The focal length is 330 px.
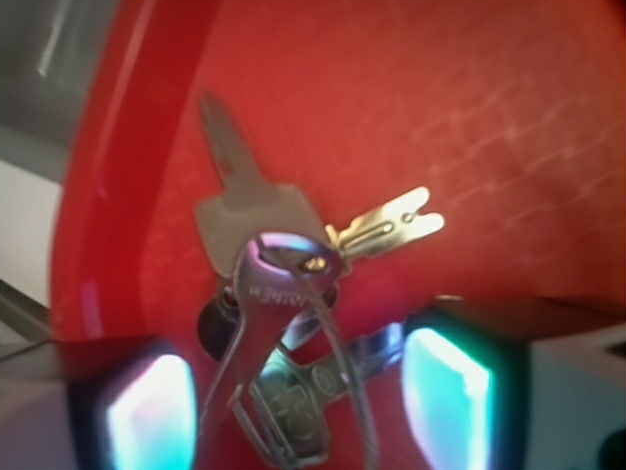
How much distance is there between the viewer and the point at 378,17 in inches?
2.84

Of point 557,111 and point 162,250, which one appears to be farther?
point 162,250

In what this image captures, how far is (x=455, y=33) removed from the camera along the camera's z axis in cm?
6.9

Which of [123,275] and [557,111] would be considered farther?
[123,275]

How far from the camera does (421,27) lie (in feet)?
0.230

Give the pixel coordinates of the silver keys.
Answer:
[281,295]

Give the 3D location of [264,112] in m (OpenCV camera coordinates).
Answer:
(-0.012, -0.030, 0.079)

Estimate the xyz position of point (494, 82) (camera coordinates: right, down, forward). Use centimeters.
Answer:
(3.8, -3.2, 6.7)

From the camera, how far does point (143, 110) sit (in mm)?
79

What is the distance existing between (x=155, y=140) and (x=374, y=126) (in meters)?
0.055

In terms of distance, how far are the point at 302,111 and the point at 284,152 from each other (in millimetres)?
10

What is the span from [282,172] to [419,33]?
0.043 meters

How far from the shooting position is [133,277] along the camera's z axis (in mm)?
88

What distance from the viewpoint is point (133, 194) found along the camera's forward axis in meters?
0.083

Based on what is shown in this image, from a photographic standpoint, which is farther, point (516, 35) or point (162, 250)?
point (162, 250)

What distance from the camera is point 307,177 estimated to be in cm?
7.7

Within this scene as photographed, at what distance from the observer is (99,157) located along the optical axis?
0.075 meters
